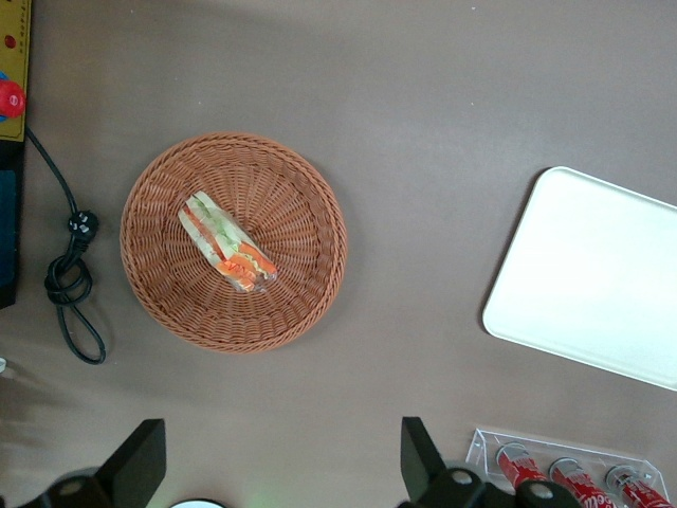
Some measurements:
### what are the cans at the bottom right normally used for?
they're normally used to hold drinks.

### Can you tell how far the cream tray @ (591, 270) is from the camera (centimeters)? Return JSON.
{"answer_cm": 60.9}

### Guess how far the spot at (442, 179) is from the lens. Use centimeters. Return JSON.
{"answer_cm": 58.2}

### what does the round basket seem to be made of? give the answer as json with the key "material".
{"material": "wicker"}

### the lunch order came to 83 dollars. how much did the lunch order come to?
the lunch order came to 83 dollars.

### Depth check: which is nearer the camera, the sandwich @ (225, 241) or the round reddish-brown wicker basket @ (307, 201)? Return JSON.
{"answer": "sandwich"}

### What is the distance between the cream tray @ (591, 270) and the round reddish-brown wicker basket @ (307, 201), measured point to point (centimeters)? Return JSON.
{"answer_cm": 43.4}

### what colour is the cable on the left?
black

